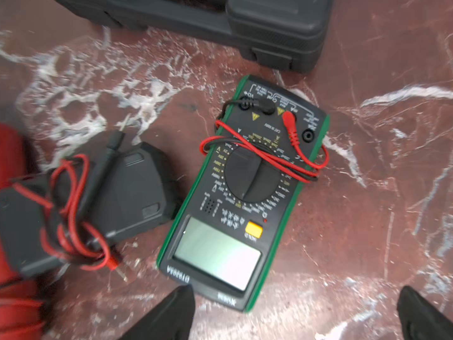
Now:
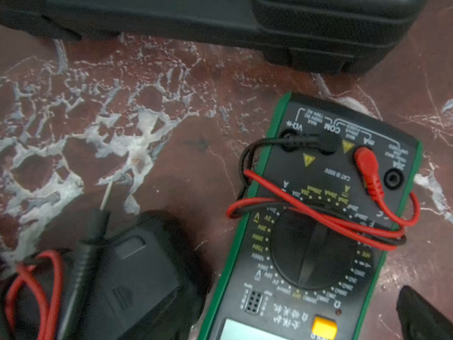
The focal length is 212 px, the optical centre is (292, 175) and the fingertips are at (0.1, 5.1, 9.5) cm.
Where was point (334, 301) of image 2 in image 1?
[263, 213]
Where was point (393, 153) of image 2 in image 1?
[309, 119]
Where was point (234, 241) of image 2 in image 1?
[202, 165]
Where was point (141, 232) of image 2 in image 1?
[142, 151]
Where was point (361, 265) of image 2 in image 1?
[283, 190]
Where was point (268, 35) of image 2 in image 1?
[237, 38]
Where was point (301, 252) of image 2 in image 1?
[244, 174]
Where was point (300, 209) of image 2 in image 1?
[245, 145]
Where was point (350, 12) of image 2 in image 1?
[279, 30]
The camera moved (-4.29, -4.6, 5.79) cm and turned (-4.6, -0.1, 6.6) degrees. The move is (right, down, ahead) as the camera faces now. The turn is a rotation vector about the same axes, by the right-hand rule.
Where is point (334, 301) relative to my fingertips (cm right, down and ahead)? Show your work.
In image 1: (263, 213)
Lens distortion: small
Corrected for the turn = (263, 213) rotated by (4.6, 0.1, -6.6) degrees = (267, 199)
Disparity in y = 199 − 301 = -102 px
Pixels from centre = 199 − 175 = 24 px
Depth = (focal length × move down − pixels from centre × move ahead) ÷ disparity = (212 × (-4.6) − 24 × 5.79) ÷ (-102) = (-975.2 − 138.96) ÷ (-102) = -1114.16 ÷ (-102) = 10.9 cm
Right of the camera ≈ 2.2 cm
Down from the camera ≈ 6.0 cm
Offset = (right, down, depth) − fingertips = (2.2, 6.0, 10.9) − (0.1, 5.1, 9.5) = (2.1, 0.9, 1.4) cm
Would closing now pinch that exact spot? maybe
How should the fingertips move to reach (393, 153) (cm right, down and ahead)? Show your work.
In image 1: (309, 119)
Lens distortion: small
Corrected for the turn = (309, 119) rotated by (4.6, 0.1, -6.6) degrees = (302, 99)
Disparity in x = 302 − 393 = -91 px
Pixels from centre = 302 − 292 = 10 px
Depth = (focal length × move right − pixels from centre × move ahead) ÷ disparity = (212 × (-4.29) − 10 × 5.79) ÷ (-91) = (-909.48 − 57.9) ÷ (-91) = -967.38 ÷ (-91) = 10.6 cm
Right of the camera = (x − centre x) × depth ÷ focal length = (393 − 292) × 10.6 ÷ 212 = 5.0 cm
Down from the camera = (y − centre y) × depth ÷ focal length = (153 − 175) × 10.6 ÷ 212 = -1.1 cm
Offset = (right, down, depth) − fingertips = (5.0, -1.1, 10.6) − (0.1, 5.1, 9.5) = (4.9, -6.2, 1.1) cm
Would closing now pinch that exact spot? no
